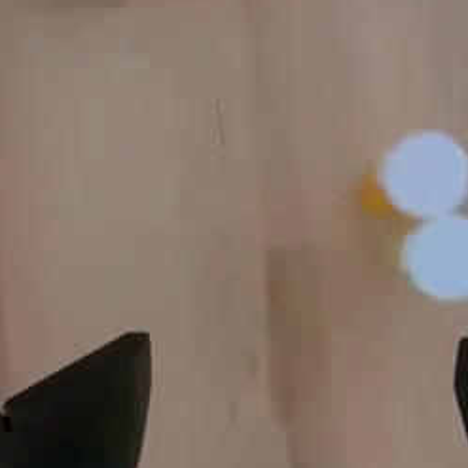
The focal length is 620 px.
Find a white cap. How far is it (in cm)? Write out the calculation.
Location: (448, 247)
Edges: (449, 216), (449, 300)
Span in pixels = 300 − 216 = 84 px
Real span ≈ 2.5 cm
Distance from the camera = focal length × real span / span in pixels = 620 × 2.5 / 84 = 18.5 cm
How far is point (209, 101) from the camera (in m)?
0.25
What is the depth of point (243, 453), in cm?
25.3
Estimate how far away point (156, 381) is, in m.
0.25
